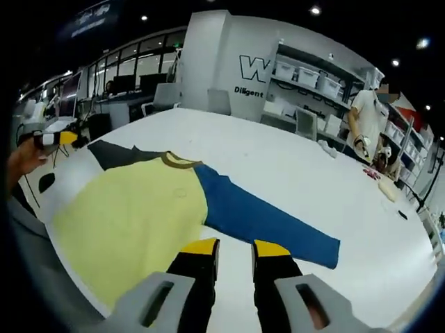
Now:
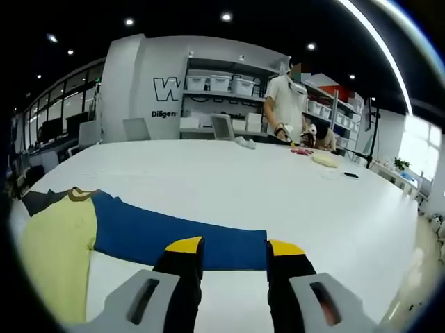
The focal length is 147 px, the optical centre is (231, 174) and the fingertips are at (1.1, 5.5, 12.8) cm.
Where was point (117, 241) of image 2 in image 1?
[229, 220]
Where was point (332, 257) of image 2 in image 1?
[361, 286]
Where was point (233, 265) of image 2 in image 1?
[312, 259]
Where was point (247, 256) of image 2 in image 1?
[322, 255]
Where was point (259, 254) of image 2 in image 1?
[332, 256]
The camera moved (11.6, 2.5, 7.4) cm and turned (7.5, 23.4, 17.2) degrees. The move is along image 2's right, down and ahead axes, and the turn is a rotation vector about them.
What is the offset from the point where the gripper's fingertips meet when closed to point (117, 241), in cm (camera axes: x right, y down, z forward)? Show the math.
Same point in image 1: (229, 220)
Lens distortion: too large to triangulate
Estimated depth ≈ 17.6 cm
Right of the camera ≈ -19.6 cm
Down from the camera ≈ 11.5 cm
From the fingertips = (right, down, depth) - fingertips = (-19.6, 11.5, 17.6) - (1.1, 5.5, 12.8) = (-20.7, 6.0, 4.8) cm
If I closed now, would that point be between the fingertips? no
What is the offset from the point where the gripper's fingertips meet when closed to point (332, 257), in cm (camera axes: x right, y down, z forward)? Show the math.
Same point in image 1: (361, 286)
Lens distortion: too large to triangulate
Estimated depth ≈ 18.8 cm
Right of the camera ≈ 18.3 cm
Down from the camera ≈ 15.2 cm
From the fingertips = (right, down, depth) - fingertips = (18.3, 15.2, 18.8) - (1.1, 5.5, 12.8) = (17.2, 9.7, 6.0) cm
If I closed now, would that point be between the fingertips? no
